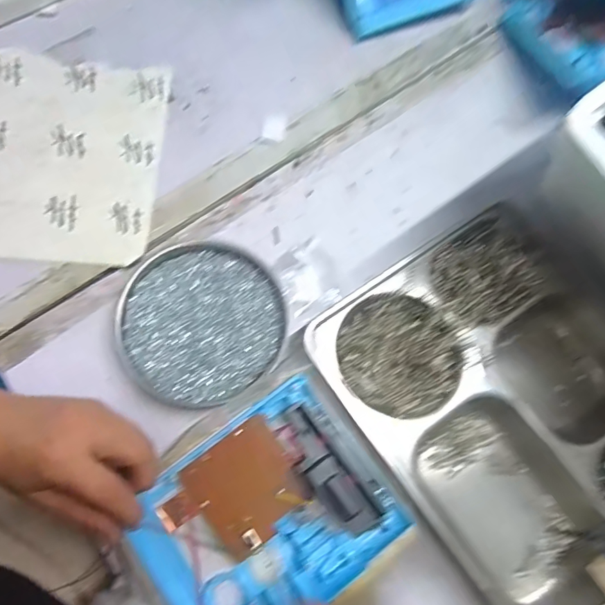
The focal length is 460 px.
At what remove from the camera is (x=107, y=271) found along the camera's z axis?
0.394m

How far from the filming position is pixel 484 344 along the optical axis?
0.368 metres

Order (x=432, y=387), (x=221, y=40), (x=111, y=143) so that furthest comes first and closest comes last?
(x=221, y=40)
(x=111, y=143)
(x=432, y=387)

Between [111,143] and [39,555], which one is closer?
[39,555]

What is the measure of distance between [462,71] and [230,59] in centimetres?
23.3

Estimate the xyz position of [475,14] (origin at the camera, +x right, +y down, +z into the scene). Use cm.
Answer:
(17.5, -29.3, 51.2)

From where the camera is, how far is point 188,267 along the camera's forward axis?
394 mm

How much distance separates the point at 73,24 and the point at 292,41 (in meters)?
0.224

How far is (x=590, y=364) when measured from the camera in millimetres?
409

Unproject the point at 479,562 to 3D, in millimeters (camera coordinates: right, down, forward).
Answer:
(135, 200, 357)

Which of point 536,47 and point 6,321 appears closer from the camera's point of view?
point 6,321

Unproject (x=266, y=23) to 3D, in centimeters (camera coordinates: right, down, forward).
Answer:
(-3.9, -28.4, 49.1)

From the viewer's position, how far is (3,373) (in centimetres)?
36.0

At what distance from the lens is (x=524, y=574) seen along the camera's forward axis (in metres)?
0.352

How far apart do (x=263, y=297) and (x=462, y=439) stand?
0.195 m

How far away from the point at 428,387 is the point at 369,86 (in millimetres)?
302

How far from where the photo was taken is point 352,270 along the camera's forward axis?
421 millimetres

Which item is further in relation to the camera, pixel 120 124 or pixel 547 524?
pixel 120 124

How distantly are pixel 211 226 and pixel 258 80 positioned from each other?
0.160 m

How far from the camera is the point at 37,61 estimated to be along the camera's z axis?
0.450 m

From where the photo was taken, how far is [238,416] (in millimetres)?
331

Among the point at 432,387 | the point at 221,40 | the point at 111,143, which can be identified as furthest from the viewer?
the point at 221,40

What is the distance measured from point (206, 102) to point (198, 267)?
175 millimetres
